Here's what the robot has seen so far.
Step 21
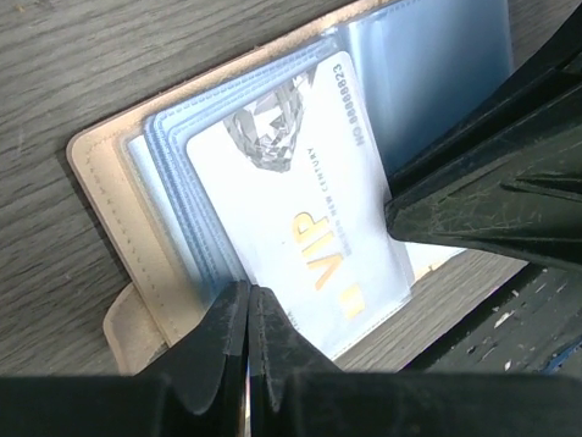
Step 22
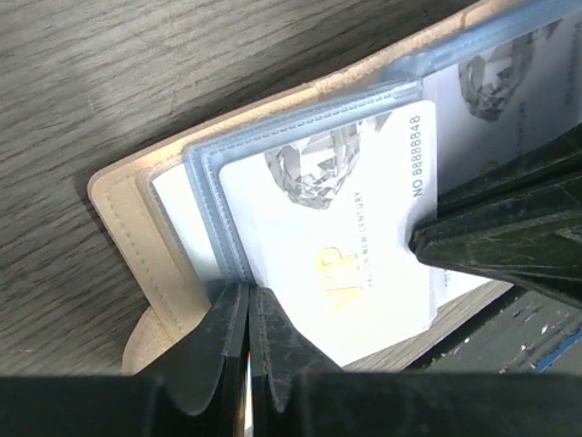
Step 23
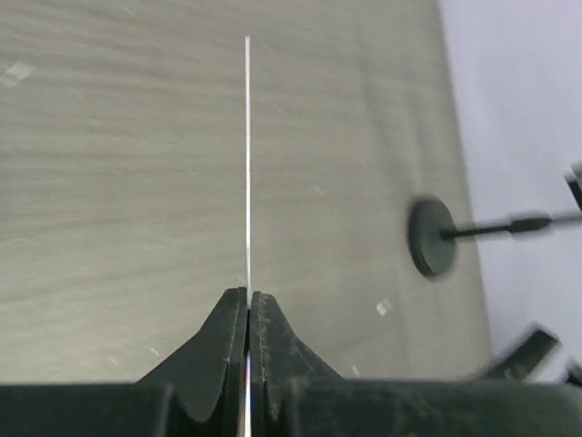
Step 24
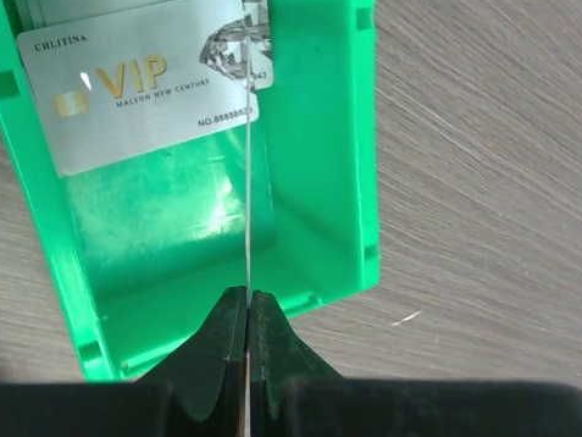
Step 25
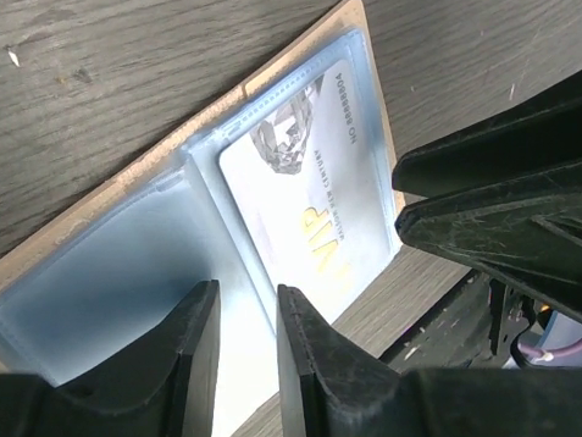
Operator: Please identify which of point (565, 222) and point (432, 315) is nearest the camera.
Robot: Pretty sure it's point (565, 222).
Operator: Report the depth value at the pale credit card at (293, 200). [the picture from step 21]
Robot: I'd estimate 15.1 cm.
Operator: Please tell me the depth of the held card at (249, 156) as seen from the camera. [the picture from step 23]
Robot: It's 48.5 cm away.
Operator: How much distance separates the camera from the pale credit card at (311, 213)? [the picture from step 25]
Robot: 17.3 cm or so.
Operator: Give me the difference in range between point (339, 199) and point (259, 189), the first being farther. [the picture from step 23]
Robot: Depth difference is 9.1 cm.
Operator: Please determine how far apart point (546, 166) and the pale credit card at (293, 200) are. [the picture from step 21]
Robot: My estimate is 7.0 cm.
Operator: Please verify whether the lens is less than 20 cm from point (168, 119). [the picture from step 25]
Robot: yes
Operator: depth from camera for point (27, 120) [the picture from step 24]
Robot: Depth: 13.9 cm.
